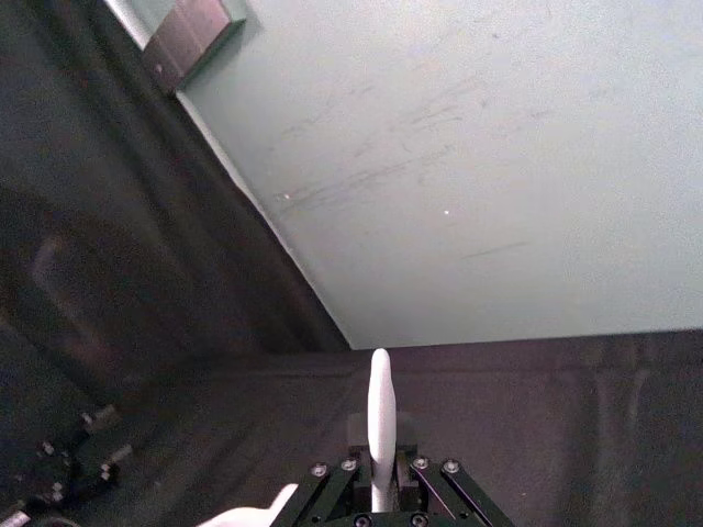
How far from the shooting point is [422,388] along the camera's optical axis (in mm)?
426

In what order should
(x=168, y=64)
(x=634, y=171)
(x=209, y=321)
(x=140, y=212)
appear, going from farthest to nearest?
(x=209, y=321) → (x=140, y=212) → (x=168, y=64) → (x=634, y=171)

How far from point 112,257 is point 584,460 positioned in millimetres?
872

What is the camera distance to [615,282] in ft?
2.144

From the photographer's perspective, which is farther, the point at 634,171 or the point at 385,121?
the point at 385,121

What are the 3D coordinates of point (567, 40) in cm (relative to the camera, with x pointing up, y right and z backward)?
(27.1, 26.1, -51.7)

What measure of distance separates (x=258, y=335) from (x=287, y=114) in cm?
50.0

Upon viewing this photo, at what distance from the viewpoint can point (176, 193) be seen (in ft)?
2.965

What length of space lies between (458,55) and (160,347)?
2.621 ft

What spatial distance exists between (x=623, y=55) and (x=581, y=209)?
20.4 cm

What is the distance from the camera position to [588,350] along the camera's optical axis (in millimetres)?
356

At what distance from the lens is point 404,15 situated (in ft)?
1.948

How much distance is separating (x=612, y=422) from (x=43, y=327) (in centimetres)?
90.5

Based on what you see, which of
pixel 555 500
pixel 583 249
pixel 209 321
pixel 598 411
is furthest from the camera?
pixel 209 321

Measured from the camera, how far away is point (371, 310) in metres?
0.977

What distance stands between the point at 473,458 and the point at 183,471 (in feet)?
1.222

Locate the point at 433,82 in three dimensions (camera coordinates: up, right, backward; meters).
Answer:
(0.263, 0.120, -0.625)

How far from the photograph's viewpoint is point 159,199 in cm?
89.4

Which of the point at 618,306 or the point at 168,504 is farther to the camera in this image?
the point at 618,306

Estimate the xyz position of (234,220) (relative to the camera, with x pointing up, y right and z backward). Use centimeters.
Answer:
(9.6, -25.3, -94.2)

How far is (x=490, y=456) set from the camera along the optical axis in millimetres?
330

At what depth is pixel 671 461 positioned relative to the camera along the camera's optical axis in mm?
259

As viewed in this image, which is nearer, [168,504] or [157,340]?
[168,504]
